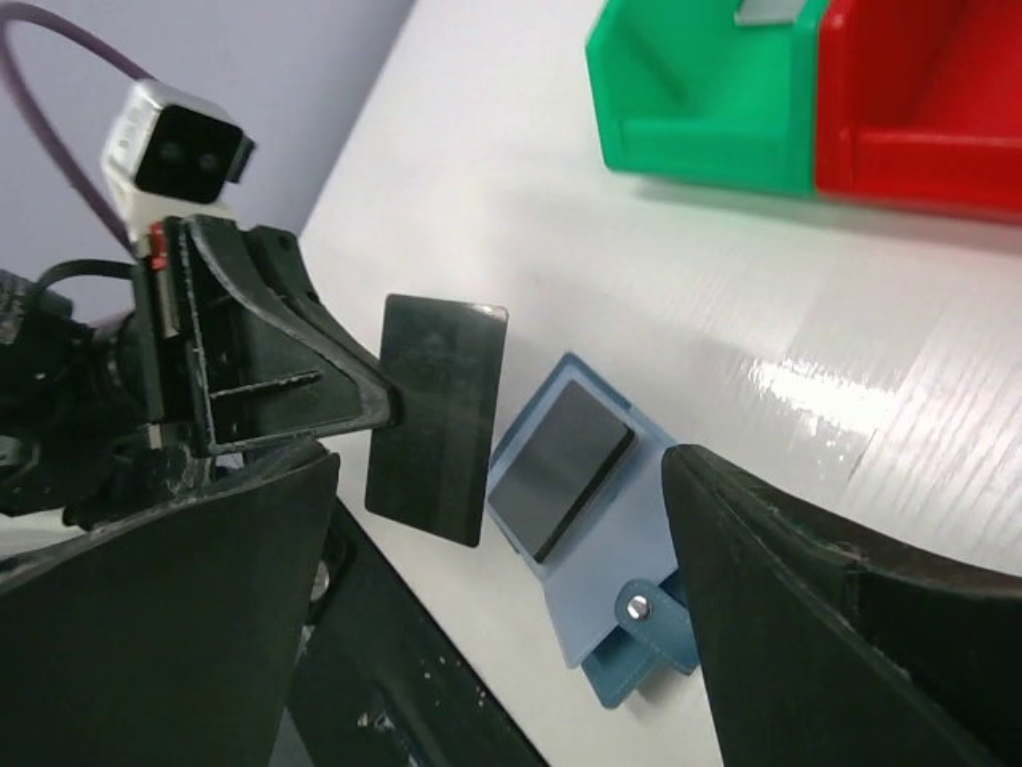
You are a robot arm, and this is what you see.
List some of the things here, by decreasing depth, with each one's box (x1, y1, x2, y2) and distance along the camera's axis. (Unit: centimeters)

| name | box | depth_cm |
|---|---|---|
| green plastic bin | [586, 0, 830, 195] | 33.5 |
| black rectangular plate | [489, 380, 636, 562] | 32.3 |
| red plastic bin | [816, 0, 1022, 219] | 25.8 |
| black rectangular plate | [366, 296, 508, 546] | 21.9 |

